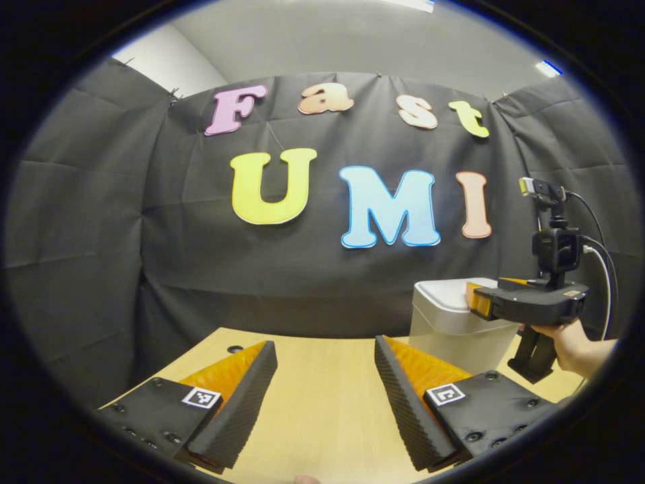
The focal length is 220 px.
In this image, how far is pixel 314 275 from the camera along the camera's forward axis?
0.740m

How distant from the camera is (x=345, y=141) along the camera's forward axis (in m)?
0.756

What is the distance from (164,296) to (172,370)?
1.572 ft

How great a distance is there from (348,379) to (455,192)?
0.844 meters

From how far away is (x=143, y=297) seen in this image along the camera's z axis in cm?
73.5

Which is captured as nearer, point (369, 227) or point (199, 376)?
point (199, 376)

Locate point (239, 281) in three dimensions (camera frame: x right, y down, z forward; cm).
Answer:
(-31.2, 16.7, 75.3)

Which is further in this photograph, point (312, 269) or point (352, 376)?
point (312, 269)

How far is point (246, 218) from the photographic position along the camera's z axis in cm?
75.8

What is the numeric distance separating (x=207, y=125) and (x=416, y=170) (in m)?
0.977

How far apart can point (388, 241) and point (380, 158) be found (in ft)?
1.183

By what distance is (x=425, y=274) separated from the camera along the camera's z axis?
71.6 cm

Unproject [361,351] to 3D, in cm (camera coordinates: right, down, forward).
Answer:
(13.1, 41.4, 62.5)

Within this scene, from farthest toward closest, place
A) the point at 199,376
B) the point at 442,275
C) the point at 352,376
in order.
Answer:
the point at 442,275
the point at 352,376
the point at 199,376

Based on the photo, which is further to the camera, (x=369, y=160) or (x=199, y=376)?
(x=369, y=160)

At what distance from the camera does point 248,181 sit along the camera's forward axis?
0.764 m

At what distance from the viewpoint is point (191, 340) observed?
2.486ft

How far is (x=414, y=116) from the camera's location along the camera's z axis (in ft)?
2.444

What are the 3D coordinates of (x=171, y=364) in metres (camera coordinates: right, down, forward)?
(-0.465, 0.425, 0.431)

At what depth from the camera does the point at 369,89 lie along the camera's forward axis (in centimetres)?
77.1

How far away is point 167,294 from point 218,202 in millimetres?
530

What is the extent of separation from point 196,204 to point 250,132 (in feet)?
1.370

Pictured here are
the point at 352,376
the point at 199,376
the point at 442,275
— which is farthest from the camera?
the point at 442,275
